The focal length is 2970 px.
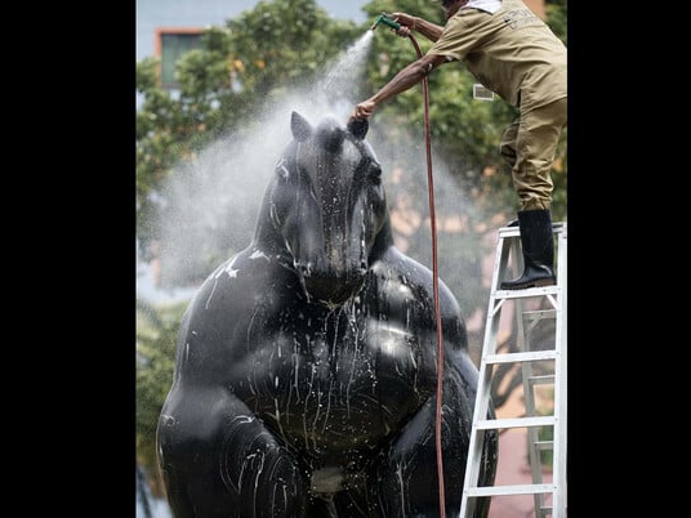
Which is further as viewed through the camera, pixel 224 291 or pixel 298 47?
pixel 298 47

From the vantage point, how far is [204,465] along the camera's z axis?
40.5ft

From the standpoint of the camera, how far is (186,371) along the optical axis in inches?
495

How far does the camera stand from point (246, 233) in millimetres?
14228

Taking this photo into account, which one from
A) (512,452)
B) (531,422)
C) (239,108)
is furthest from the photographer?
(239,108)

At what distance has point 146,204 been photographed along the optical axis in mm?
18020

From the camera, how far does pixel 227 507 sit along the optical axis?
1223cm

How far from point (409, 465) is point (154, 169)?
6.50 m

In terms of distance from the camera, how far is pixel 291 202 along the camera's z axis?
1219cm

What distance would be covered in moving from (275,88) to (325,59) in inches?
21.7

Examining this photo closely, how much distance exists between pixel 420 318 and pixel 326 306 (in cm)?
51

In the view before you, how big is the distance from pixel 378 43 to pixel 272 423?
674 centimetres

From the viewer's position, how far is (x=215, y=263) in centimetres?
1597

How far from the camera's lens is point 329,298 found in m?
12.1

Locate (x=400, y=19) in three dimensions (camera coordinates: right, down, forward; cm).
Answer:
(24, -104, 1288)

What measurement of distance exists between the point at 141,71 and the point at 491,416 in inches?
289

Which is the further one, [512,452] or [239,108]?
[239,108]

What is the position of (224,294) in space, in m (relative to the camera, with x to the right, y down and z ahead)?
(-0.51, 0.15, 12.50)

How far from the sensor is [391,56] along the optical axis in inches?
733

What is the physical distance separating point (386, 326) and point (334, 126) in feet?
2.89

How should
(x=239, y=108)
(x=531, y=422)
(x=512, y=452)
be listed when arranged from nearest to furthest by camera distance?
(x=531, y=422) → (x=512, y=452) → (x=239, y=108)

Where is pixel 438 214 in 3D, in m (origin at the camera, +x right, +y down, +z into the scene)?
(0.52, -0.25, 16.61)

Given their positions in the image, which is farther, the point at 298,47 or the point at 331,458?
the point at 298,47
